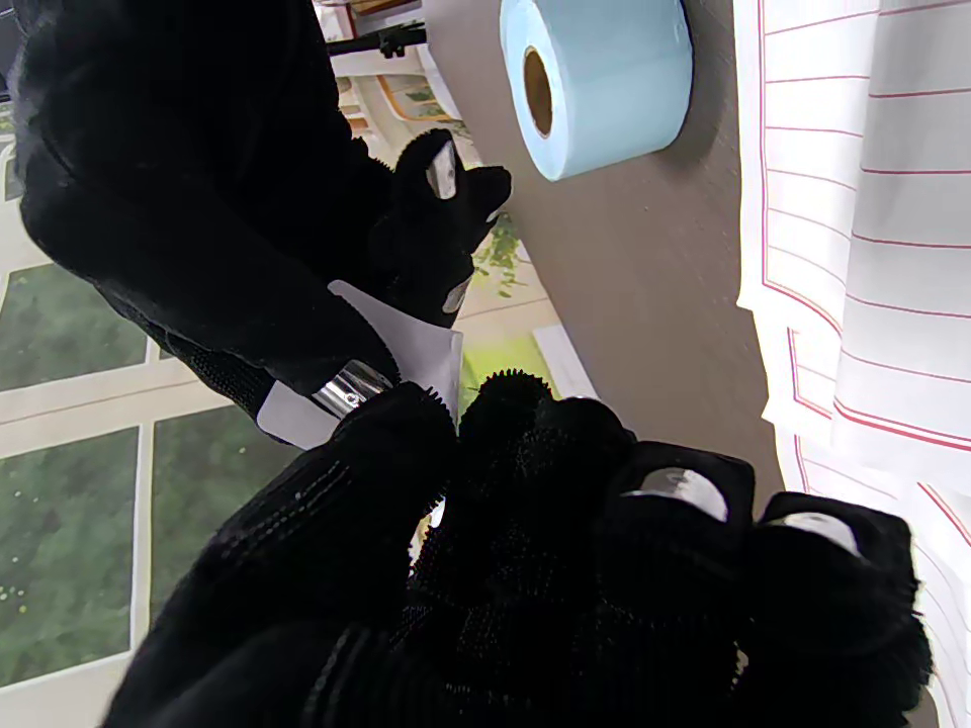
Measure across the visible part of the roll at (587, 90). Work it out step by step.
Real size ≈ 9.5 cm
Edge pixels: (512, 90), (690, 90)
Apparent size = 690 - 512 = 178 px
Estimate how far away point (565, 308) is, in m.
0.564
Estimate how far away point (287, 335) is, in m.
0.128
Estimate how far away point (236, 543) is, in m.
0.068
